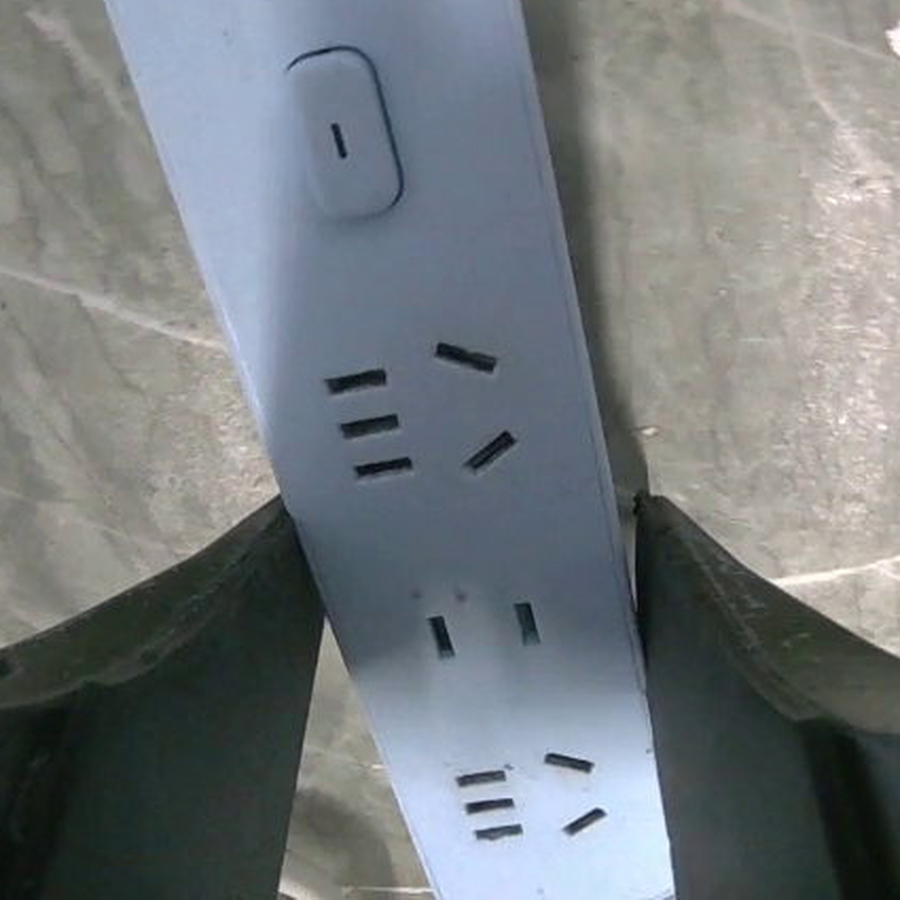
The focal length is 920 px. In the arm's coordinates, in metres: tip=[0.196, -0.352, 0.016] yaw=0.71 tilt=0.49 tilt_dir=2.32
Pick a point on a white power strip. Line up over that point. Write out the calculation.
White power strip: pixel (312, 1)
Spot straight below the gripper: (487, 504)
Offset right in the picture ≈ -0.016 m
Offset up in the picture ≈ 0.075 m
Picture right, in the arm's axes = (cos(yaw), sin(yaw)) = (cos(0.71), sin(0.71)) = (0.758, 0.652)
Picture up, in the arm's axes = (-sin(yaw), cos(yaw)) = (-0.652, 0.758)
Move = offset right × picture right + offset up × picture up = -0.016 × (0.758, 0.652) + 0.075 × (-0.652, 0.758) = (-0.061, 0.046) m
Goal = tip + move = (0.196, -0.352) + (-0.061, 0.046) = (0.135, -0.306) m
Distance to move = √((-0.061)² + 0.046²) = 0.076 m
Lined up to begin with (within 0.02 m)? 0.076 ≥ 0.02, so no
